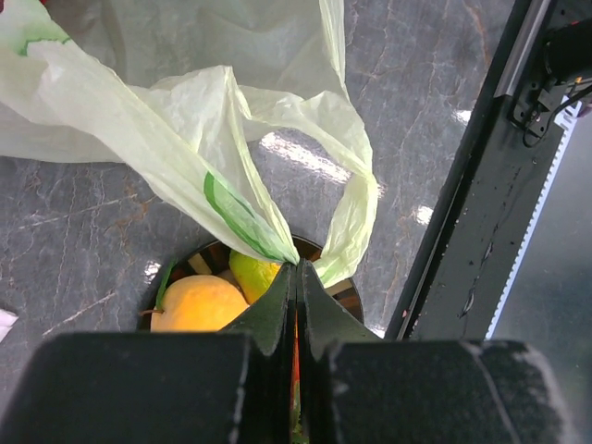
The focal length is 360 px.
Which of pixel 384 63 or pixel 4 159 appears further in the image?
pixel 384 63

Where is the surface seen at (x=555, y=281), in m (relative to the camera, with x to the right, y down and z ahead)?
(0.365, 0.084, 0.516)

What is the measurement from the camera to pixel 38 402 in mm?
30

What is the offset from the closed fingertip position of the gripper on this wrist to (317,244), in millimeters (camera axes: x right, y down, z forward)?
(18, 2, 206)

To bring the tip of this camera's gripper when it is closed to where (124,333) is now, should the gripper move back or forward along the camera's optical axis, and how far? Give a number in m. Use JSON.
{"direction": "back", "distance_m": 0.115}

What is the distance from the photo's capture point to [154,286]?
0.33 meters

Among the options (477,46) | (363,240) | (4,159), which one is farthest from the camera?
(477,46)

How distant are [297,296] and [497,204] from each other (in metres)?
0.43

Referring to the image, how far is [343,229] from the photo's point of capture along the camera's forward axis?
17.2 centimetres

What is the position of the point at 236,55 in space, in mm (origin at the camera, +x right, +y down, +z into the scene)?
(-54, -138, 298)

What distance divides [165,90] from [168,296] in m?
0.19

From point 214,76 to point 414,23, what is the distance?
0.34 m

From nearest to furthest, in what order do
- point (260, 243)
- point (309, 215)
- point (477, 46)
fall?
point (260, 243) < point (309, 215) < point (477, 46)

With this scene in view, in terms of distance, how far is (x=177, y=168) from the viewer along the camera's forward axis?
125 mm

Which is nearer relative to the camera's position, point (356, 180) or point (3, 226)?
point (356, 180)

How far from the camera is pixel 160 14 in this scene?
293 mm

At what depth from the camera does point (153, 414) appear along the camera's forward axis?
0.03m

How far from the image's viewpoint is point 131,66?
0.29 metres

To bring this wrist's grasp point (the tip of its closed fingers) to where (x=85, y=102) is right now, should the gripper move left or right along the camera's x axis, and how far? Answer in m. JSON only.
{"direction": "left", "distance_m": 0.070}

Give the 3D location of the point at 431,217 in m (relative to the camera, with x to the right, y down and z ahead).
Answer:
(0.157, -0.007, 0.438)

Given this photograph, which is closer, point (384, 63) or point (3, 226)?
point (3, 226)

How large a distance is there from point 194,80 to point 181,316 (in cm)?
18.5

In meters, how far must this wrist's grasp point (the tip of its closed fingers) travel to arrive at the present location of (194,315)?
0.15

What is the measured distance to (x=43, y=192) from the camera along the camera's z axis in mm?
294

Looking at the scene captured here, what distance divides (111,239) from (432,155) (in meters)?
0.35

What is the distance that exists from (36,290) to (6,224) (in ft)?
0.20

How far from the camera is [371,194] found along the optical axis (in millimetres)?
166
